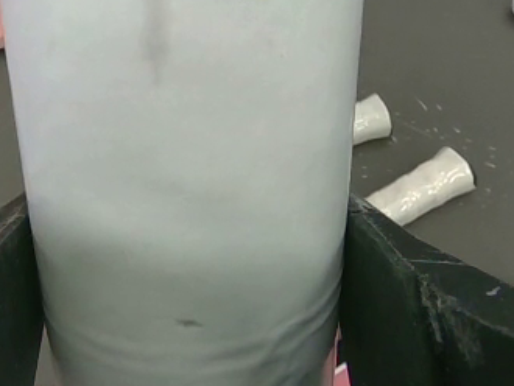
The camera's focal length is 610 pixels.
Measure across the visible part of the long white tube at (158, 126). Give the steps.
Actual size ≈ 5.6 cm
Endpoints: (17, 126), (349, 126)
Size in the image = 349 − 17 = 332 px
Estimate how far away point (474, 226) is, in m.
0.371
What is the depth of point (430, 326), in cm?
8.1
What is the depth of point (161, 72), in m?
0.084
